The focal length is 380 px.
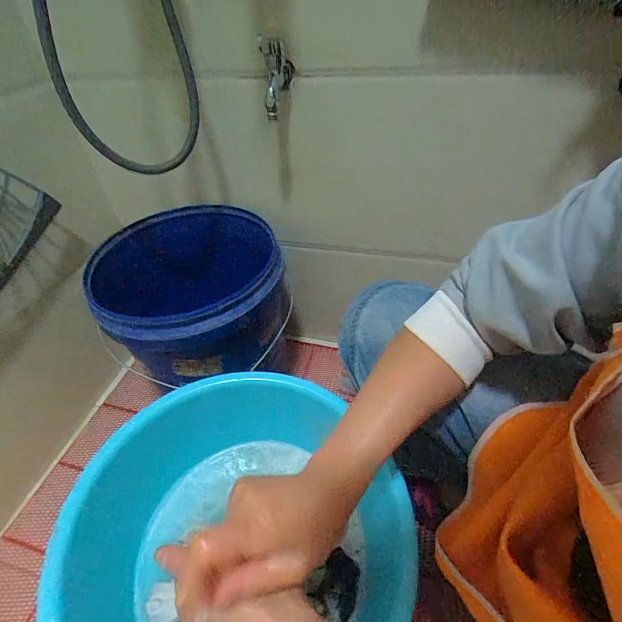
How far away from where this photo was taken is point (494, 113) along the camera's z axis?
499 millimetres

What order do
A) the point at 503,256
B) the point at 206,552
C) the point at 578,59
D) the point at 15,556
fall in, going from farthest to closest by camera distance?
1. the point at 15,556
2. the point at 578,59
3. the point at 503,256
4. the point at 206,552

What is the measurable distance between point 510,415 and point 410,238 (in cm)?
42.0

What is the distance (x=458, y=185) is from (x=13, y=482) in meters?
0.951

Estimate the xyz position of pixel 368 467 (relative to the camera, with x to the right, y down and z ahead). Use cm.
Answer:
(4.6, 12.4, 30.0)

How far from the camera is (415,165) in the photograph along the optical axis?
0.581m

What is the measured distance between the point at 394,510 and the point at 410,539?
0.031 metres

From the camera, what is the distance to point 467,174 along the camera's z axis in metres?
0.591

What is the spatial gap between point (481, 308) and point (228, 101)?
520 mm

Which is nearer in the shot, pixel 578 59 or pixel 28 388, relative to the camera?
pixel 578 59

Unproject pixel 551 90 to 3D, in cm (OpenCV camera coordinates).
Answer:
(29.7, -27.1, 46.4)

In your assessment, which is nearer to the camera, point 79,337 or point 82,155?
point 82,155

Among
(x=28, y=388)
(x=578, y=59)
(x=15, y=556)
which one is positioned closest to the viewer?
(x=578, y=59)

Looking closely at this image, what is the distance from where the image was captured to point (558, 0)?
0.390m

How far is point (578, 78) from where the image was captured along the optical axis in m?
0.451

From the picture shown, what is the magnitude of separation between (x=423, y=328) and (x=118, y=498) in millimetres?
382

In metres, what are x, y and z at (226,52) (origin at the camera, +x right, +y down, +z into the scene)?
(-0.136, -0.417, 0.606)

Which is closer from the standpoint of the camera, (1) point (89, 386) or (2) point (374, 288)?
(2) point (374, 288)

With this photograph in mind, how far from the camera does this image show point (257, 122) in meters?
0.611

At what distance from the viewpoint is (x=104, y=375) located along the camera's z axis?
0.849 meters

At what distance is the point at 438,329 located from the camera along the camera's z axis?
0.326 metres

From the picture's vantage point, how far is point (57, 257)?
0.719 meters

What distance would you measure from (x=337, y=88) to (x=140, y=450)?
1.834ft
